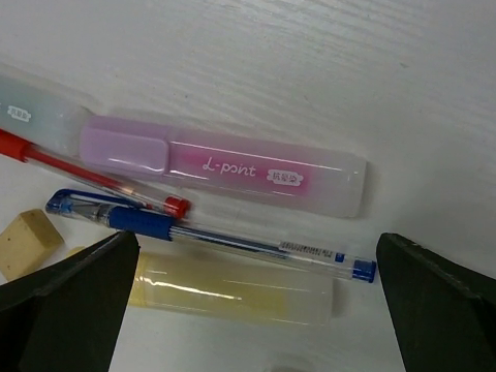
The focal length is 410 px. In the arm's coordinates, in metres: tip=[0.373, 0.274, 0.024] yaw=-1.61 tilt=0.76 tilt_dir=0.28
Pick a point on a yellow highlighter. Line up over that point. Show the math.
Yellow highlighter: pixel (227, 289)
Going straight down, the gripper lands at: (267, 229)
Error right in the picture ≈ -0.013 m
Error up in the picture ≈ -0.024 m
Picture right, in the arm's axes = (cos(yaw), sin(yaw)) = (cos(-1.61), sin(-1.61)) = (-0.039, -0.999)
Picture up, in the arm's axes = (-sin(yaw), cos(yaw)) = (0.999, -0.039)
Move = error right × picture right + error up × picture up = -0.013 × (-0.039, -0.999) + (-0.024) × (0.999, -0.039) = (-0.023, 0.014) m
New position = tip + move = (0.373, 0.274) + (-0.023, 0.014) = (0.350, 0.288) m
Length of the move = √((-0.023)² + 0.014²) = 0.027 m
Lined up to begin with (within 0.02 m)? 0.027 ≥ 0.02, so no
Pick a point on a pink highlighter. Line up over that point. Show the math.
Pink highlighter: pixel (227, 167)
Going straight down, the gripper lands at: (267, 229)
Error right in the picture ≈ -0.011 m
Error up in the picture ≈ 0.026 m
Picture right, in the arm's axes = (cos(yaw), sin(yaw)) = (cos(-1.61), sin(-1.61)) = (-0.039, -0.999)
Picture up, in the arm's axes = (-sin(yaw), cos(yaw)) = (0.999, -0.039)
Move = error right × picture right + error up × picture up = -0.011 × (-0.039, -0.999) + 0.026 × (0.999, -0.039) = (0.026, 0.010) m
New position = tip + move = (0.373, 0.274) + (0.026, 0.010) = (0.399, 0.284) m
Length of the move = √(0.026² + 0.010²) = 0.028 m
Lined up to begin with (within 0.02 m)? 0.028 ≥ 0.02, so no
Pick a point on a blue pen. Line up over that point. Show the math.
Blue pen: pixel (208, 236)
Going straight down, the gripper lands at: (267, 229)
Error right in the picture ≈ -0.025 m
Error up in the picture ≈ -0.004 m
Picture right, in the arm's axes = (cos(yaw), sin(yaw)) = (cos(-1.61), sin(-1.61)) = (-0.039, -0.999)
Picture up, in the arm's axes = (-sin(yaw), cos(yaw)) = (0.999, -0.039)
Move = error right × picture right + error up × picture up = -0.025 × (-0.039, -0.999) + (-0.004) × (0.999, -0.039) = (-0.003, 0.025) m
New position = tip + move = (0.373, 0.274) + (-0.003, 0.025) = (0.370, 0.299) m
Length of the move = √((-0.003)² + 0.025²) = 0.025 m
Lined up to begin with (within 0.02 m)? 0.025 ≥ 0.02, so no
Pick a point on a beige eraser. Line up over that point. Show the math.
Beige eraser: pixel (23, 241)
Going straight down, the gripper lands at: (267, 229)
Error right in the picture ≈ -0.116 m
Error up in the picture ≈ -0.012 m
Picture right, in the arm's axes = (cos(yaw), sin(yaw)) = (cos(-1.61), sin(-1.61)) = (-0.039, -0.999)
Picture up, in the arm's axes = (-sin(yaw), cos(yaw)) = (0.999, -0.039)
Move = error right × picture right + error up × picture up = -0.116 × (-0.039, -0.999) + (-0.012) × (0.999, -0.039) = (-0.007, 0.116) m
New position = tip + move = (0.373, 0.274) + (-0.007, 0.116) = (0.366, 0.390) m
Length of the move = √((-0.007)² + 0.116²) = 0.116 m
Lined up to begin with (within 0.02 m)? 0.116 ≥ 0.02, so no
